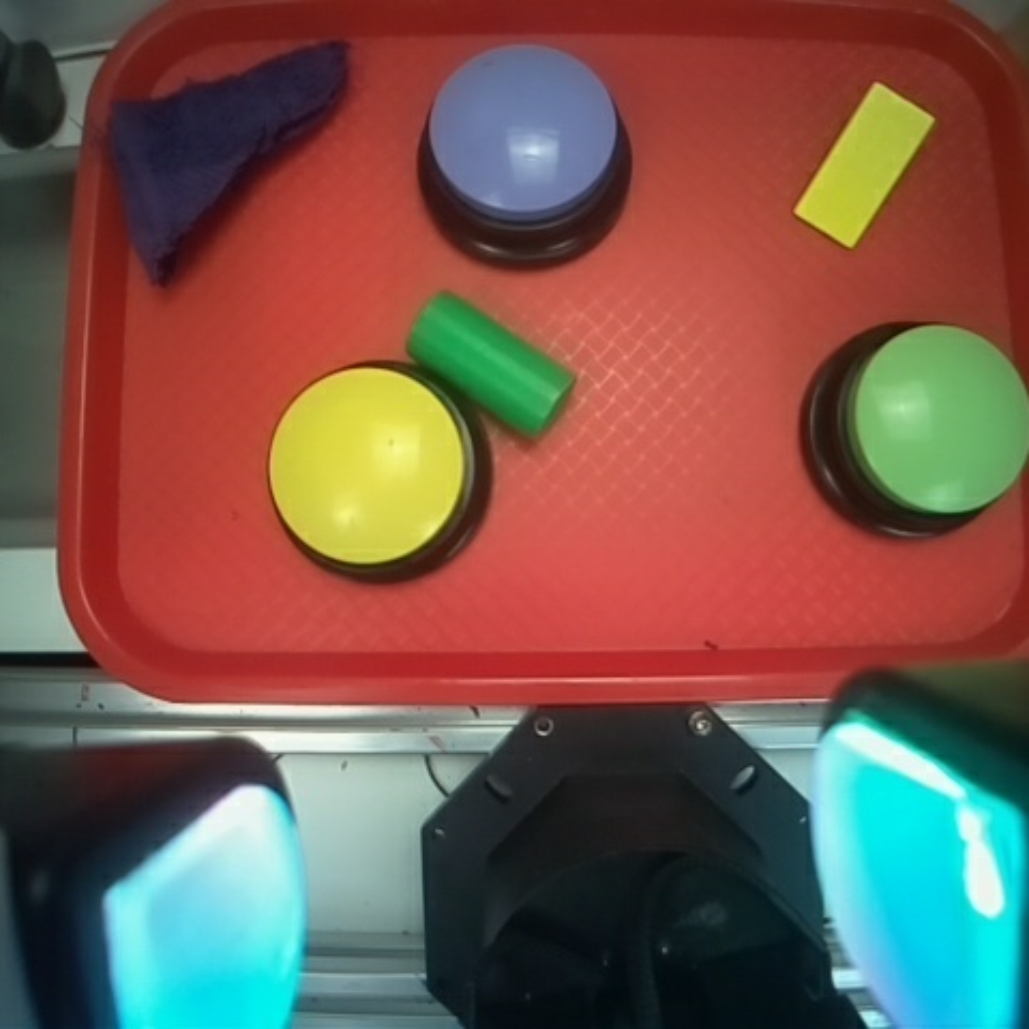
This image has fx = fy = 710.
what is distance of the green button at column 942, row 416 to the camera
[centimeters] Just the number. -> 25.3
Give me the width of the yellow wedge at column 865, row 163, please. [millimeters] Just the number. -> 31
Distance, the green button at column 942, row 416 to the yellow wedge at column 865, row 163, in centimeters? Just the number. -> 11.4
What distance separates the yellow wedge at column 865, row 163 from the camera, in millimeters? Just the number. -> 282
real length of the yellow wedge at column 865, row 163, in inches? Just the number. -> 2.5
